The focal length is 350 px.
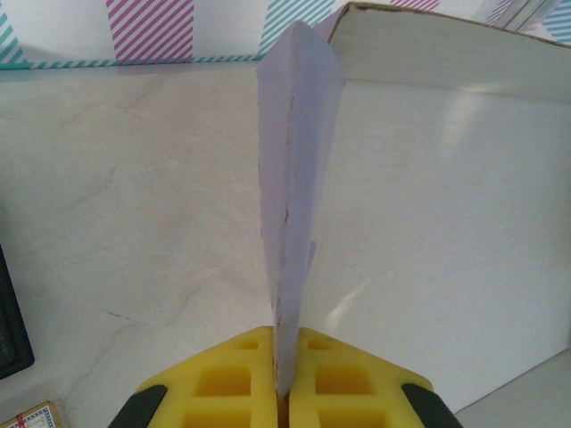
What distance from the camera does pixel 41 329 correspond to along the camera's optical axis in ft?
0.864

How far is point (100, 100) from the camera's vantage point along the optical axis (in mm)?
363

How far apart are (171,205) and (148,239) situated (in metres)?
0.040

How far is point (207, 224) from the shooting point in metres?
0.336

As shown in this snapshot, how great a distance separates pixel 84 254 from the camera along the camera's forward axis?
295mm

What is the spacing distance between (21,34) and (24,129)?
0.101m

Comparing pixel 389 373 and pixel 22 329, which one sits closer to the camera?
pixel 389 373

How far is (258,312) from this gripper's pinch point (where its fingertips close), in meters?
0.226

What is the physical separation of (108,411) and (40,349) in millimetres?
68

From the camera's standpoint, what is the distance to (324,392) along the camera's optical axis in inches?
2.82

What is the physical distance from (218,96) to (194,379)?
0.385 m

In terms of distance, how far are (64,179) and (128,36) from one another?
0.180m

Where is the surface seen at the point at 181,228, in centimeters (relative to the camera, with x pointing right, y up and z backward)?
(-9.2, -1.3, -32.7)

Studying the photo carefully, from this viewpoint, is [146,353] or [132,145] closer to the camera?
[146,353]

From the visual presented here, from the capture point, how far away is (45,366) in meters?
0.254

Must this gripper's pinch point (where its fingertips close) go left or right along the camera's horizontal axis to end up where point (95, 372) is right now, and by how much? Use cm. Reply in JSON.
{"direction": "left", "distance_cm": 14.0}

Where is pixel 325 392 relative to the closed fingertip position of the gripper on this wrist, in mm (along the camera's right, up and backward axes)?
(8, -1, 21)

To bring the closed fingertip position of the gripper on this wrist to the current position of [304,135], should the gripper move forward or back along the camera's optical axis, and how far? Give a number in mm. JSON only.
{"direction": "back", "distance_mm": 33}

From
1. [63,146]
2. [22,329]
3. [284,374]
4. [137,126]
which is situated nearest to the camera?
[284,374]

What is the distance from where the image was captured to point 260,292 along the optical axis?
0.319 meters

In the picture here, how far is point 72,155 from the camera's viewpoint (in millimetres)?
330

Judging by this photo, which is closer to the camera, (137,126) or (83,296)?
(83,296)

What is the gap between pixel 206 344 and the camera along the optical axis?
290 mm

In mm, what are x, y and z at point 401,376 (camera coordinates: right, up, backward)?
(23, -31, -66)

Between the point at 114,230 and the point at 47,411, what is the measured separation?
0.465ft

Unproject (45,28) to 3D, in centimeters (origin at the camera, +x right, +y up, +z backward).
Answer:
(-23.6, 18.7, -34.8)

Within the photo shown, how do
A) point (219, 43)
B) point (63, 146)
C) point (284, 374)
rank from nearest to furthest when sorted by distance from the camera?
point (284, 374) < point (63, 146) < point (219, 43)
